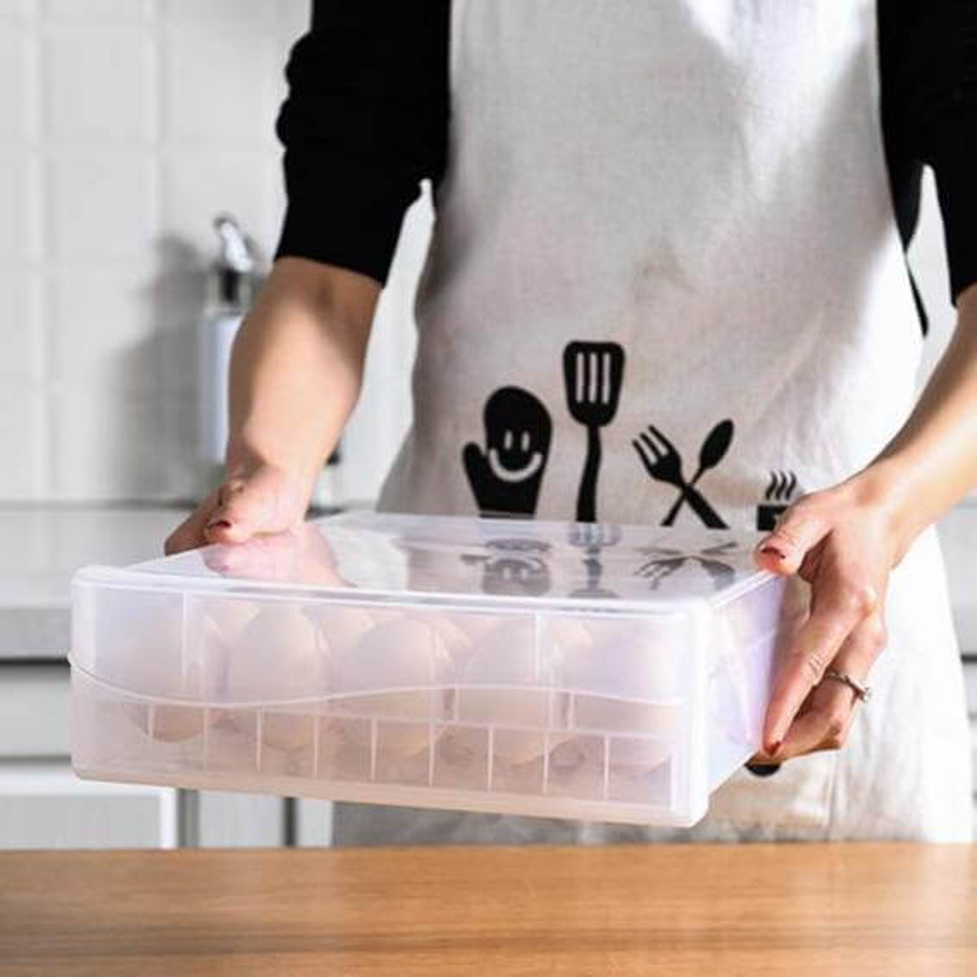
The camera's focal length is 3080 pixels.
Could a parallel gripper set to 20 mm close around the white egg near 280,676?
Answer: no
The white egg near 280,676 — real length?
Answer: Probably 55 mm.
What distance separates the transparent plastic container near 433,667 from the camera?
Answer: I'd say 1182 mm.
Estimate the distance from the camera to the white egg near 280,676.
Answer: It's 1196 mm away.
